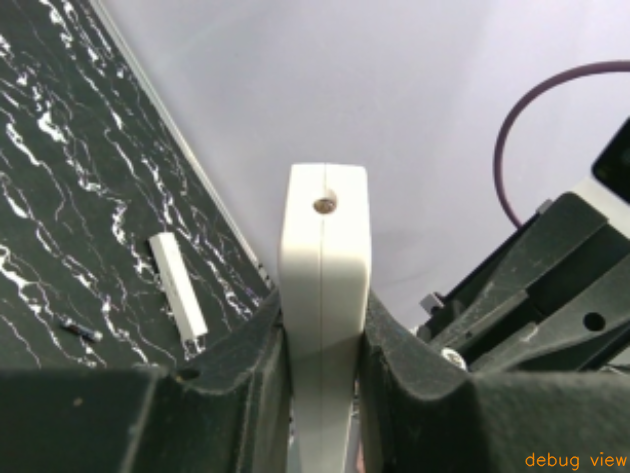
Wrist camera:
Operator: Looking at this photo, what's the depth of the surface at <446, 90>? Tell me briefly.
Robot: Maybe 0.696 m.
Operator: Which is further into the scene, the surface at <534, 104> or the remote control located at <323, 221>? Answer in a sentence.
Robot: The surface at <534, 104> is the farther one.
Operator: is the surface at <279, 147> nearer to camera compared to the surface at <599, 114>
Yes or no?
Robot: No
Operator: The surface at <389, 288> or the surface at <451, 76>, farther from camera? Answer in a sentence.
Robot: The surface at <389, 288> is the more distant one.
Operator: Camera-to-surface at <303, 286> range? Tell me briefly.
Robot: Somewhere near 0.090 m.
